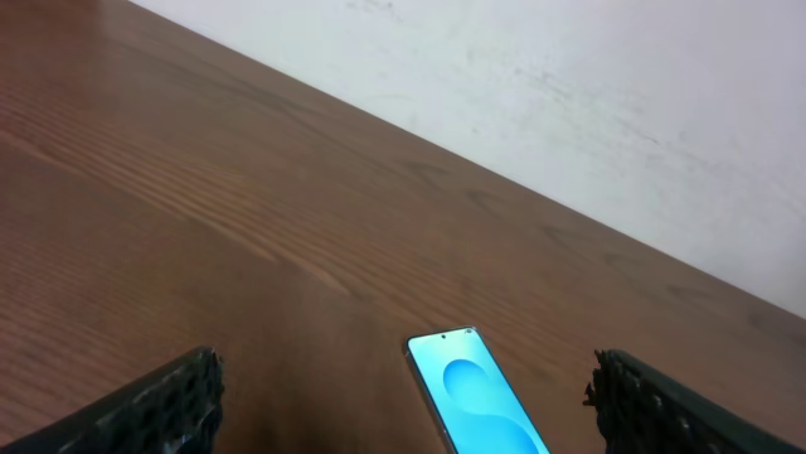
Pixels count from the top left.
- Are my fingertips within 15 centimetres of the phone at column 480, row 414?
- nope
